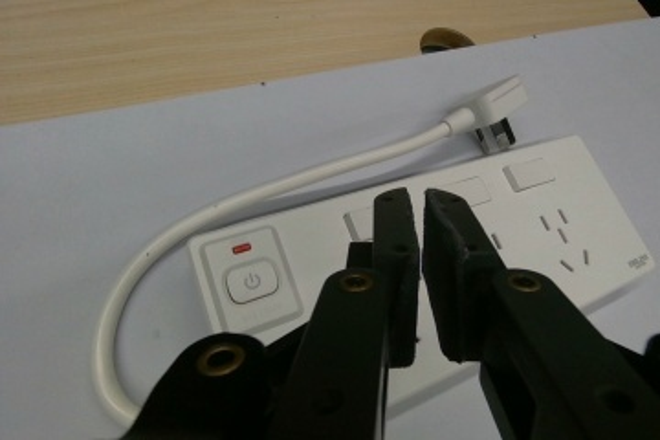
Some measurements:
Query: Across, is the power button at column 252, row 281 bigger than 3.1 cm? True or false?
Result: False
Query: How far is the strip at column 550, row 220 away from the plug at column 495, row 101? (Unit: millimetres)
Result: 68
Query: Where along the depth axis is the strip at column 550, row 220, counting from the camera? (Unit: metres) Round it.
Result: 0.20
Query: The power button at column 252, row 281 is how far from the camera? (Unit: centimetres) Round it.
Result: 15
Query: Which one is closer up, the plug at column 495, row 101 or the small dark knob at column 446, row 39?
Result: plug
